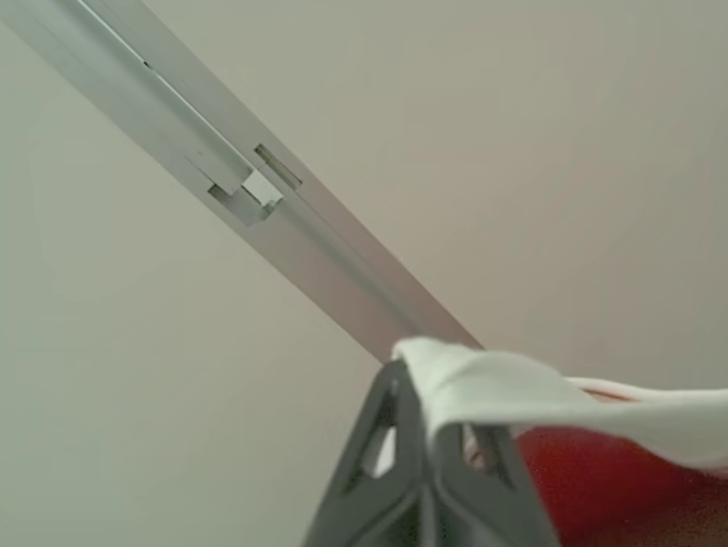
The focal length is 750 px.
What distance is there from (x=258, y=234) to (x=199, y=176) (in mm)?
53

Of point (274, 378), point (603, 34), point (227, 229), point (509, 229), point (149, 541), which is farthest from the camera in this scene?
point (149, 541)

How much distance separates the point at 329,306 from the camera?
527 millimetres

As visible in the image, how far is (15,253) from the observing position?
1.910 ft

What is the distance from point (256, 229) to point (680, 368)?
29.4 centimetres

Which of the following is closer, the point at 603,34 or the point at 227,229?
the point at 603,34

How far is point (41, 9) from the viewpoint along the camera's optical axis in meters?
0.467

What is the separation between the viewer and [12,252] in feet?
1.907

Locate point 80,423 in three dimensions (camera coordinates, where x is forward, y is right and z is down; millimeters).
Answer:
(674, -252, 135)

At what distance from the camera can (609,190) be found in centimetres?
42.4

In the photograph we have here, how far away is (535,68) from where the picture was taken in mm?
401

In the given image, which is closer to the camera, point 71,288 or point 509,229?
point 509,229

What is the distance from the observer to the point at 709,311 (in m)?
0.446

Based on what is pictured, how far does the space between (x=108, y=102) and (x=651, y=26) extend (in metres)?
0.326

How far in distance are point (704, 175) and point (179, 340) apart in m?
0.390

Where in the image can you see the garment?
[584,397]

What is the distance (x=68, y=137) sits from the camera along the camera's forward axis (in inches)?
20.10

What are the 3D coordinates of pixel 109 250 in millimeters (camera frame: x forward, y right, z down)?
(555, -184, -15)
